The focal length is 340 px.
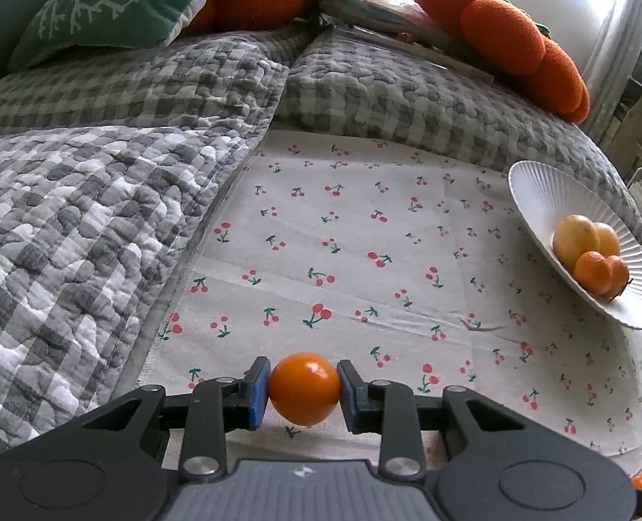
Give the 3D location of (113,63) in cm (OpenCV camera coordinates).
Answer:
(-23.5, -23.7, 29.6)

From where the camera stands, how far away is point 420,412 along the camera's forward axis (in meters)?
0.091

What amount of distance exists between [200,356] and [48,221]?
11.8 cm

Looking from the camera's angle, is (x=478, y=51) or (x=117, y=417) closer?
(x=117, y=417)

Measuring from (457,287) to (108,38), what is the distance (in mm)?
429

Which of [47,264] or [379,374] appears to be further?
[379,374]

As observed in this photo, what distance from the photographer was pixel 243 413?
0.312 feet

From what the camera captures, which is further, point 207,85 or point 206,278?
point 207,85

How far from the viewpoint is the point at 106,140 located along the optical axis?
0.204 m

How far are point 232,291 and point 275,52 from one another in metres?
0.350

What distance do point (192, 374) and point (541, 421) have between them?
22.2 centimetres

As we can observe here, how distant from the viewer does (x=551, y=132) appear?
0.353 meters

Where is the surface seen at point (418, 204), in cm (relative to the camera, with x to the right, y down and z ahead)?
(8.6, -5.0, 29.1)

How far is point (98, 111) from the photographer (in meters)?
0.273

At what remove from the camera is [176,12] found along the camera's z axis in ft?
0.872

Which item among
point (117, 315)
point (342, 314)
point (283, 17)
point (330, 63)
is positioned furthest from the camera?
point (283, 17)

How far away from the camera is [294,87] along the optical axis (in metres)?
0.321

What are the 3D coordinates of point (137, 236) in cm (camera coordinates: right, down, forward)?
(-10.3, -1.5, 17.3)

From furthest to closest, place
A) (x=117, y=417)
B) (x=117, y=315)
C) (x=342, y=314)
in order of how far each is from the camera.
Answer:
(x=342, y=314)
(x=117, y=315)
(x=117, y=417)

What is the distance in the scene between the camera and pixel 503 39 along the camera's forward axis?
0.343 metres

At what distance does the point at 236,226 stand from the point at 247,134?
8.5 centimetres

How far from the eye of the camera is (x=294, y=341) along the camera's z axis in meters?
0.190

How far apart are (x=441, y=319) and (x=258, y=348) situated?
12.0 cm
